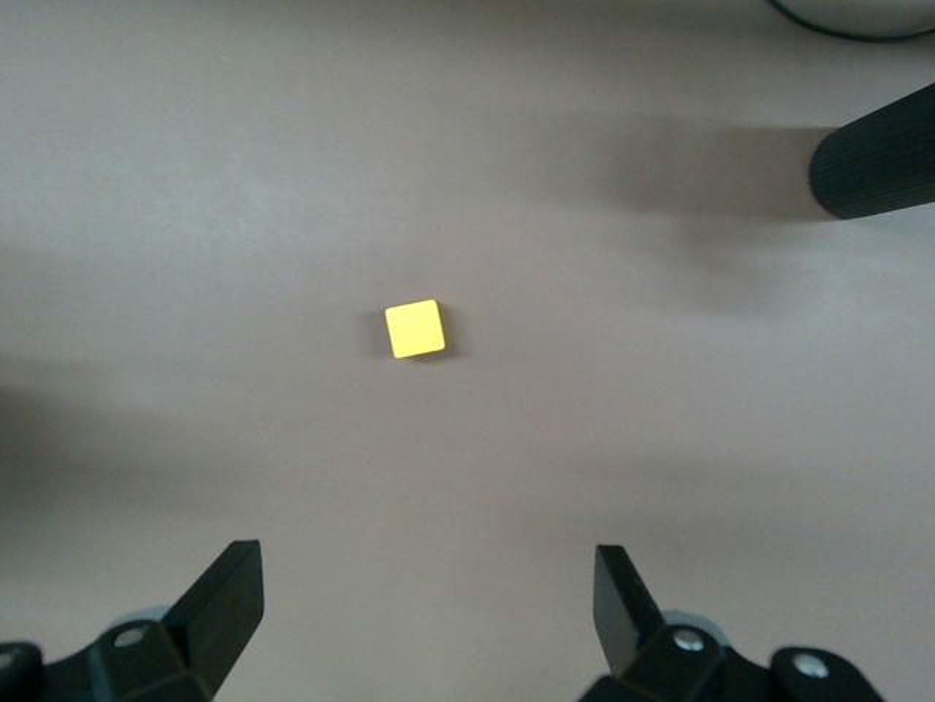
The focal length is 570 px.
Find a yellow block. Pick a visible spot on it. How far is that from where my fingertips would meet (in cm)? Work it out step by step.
Where the fingertips would meet: at (434, 559), depth ≈ 16.4 cm
Yellow block: at (414, 322), depth ≈ 55.4 cm
Forward = object depth - fingertip depth = 55.4 - 16.4 = 39.0 cm
Right of the fingertips ≈ -4.5 cm
Down from the fingertips ≈ -9.0 cm
Straight-line distance = √(forward² + right² + down²) = √(39.0² + (-4.5)² + (-9.0)²) = 40.3 cm
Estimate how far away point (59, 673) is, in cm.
10.1
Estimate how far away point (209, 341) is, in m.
0.600
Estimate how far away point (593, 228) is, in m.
0.593
